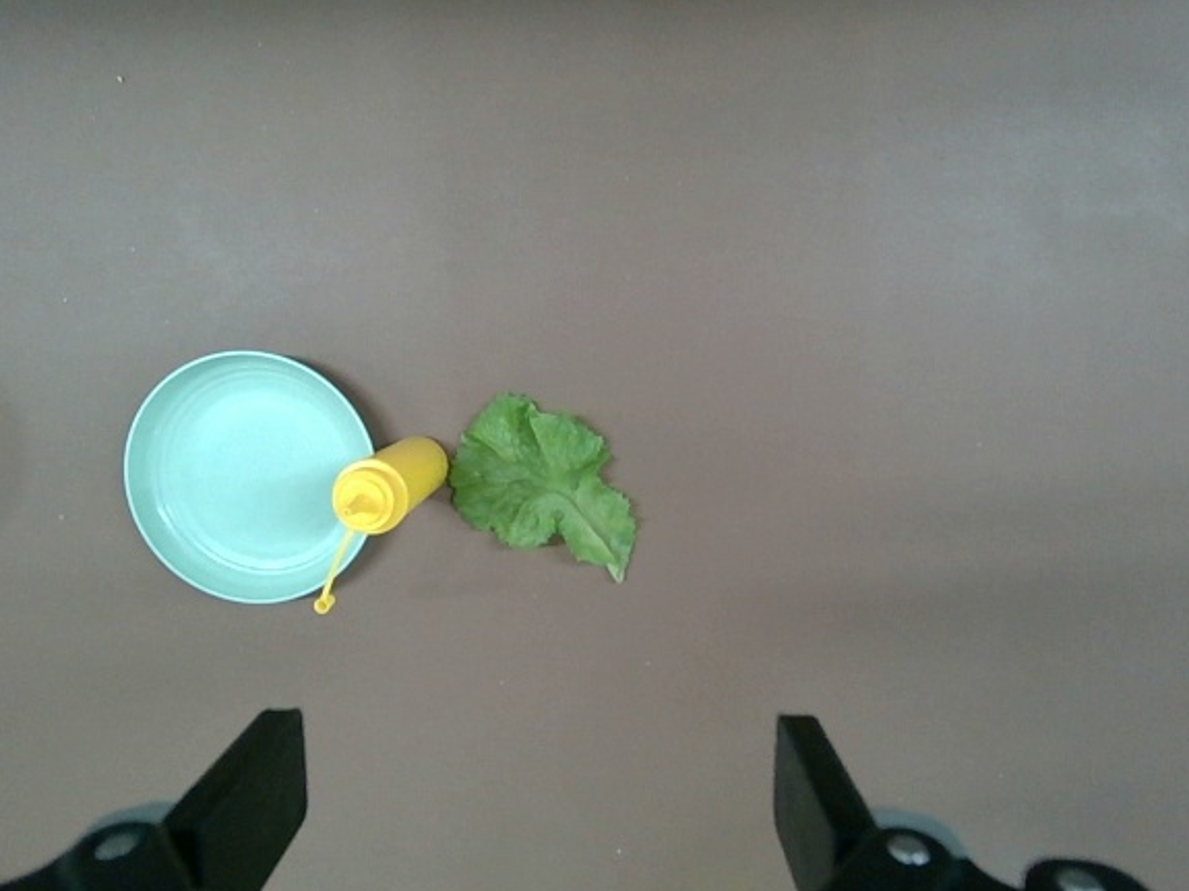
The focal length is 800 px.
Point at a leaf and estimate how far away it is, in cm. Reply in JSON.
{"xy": [524, 478], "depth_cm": 62.8}
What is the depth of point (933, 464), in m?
0.625
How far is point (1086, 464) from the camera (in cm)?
62.2
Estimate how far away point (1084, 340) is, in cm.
60.9
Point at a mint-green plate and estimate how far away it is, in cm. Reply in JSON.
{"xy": [238, 443], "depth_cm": 63.1}
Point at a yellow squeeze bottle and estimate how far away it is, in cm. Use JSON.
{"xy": [377, 490], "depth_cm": 48.4}
